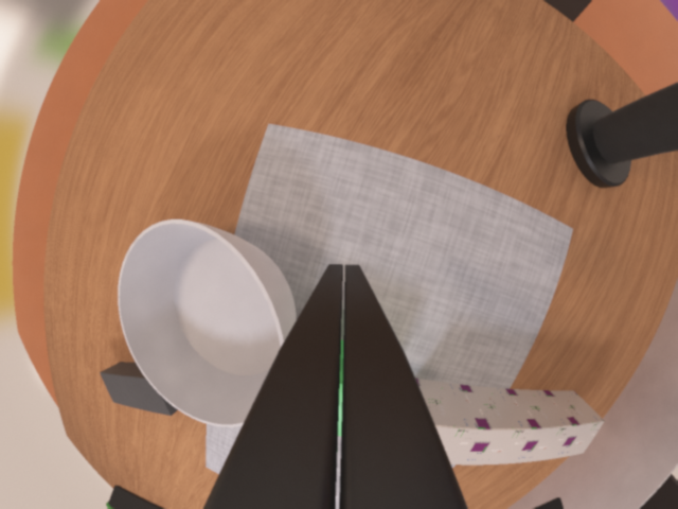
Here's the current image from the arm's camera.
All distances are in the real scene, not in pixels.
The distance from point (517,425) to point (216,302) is 0.283 metres.
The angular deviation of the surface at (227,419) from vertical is 8 deg.
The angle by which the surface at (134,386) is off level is 0 deg.
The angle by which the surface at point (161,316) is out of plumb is 14 deg.
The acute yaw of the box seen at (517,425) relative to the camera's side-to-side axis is 11 deg.
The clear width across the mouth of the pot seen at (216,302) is 0.163 metres.
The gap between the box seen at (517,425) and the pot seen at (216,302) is 0.100 metres.
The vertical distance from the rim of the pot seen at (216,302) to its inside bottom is 0.065 metres.
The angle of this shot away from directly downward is 10 deg.
